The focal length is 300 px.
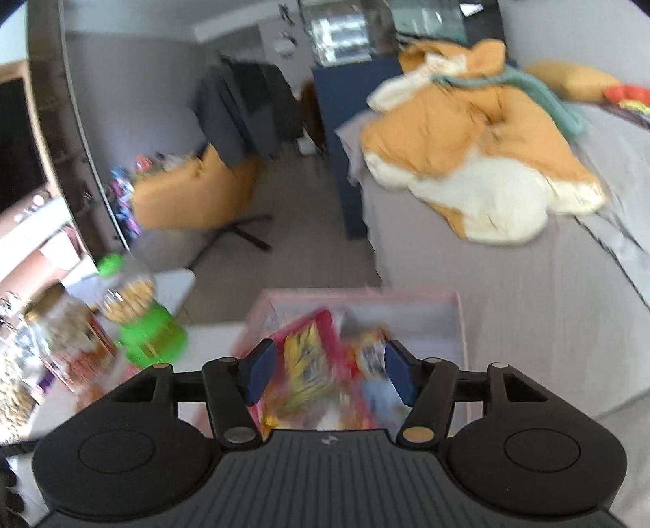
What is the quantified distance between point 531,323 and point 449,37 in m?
1.41

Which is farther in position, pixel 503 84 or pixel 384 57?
pixel 384 57

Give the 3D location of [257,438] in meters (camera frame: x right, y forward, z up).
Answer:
(-0.015, 0.055, -0.034)

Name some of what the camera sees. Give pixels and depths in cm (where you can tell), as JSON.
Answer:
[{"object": "dispenser", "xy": [142, 321], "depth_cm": 31.7}, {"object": "pink box", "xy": [457, 303], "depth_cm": 25.4}, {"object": "orange garment", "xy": [483, 148], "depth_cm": 60.0}, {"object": "jar", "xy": [65, 337]}]

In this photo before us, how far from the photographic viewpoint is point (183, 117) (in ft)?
10.92

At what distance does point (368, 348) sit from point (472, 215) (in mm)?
420

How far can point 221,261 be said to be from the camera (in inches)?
66.83

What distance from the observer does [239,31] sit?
359.9cm

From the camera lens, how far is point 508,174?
51.0 centimetres

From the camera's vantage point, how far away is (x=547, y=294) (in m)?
0.39

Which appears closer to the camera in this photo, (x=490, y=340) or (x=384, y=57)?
(x=490, y=340)

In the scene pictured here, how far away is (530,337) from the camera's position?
0.35m

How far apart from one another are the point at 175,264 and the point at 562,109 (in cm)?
209.6

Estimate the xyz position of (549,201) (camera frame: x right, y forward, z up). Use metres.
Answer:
(0.473, 0.511, 0.158)

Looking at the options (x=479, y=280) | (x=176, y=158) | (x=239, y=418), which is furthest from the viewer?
(x=176, y=158)

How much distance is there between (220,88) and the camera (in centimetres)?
99.7

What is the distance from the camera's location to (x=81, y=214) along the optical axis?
5.947 ft

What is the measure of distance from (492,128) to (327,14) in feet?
13.68
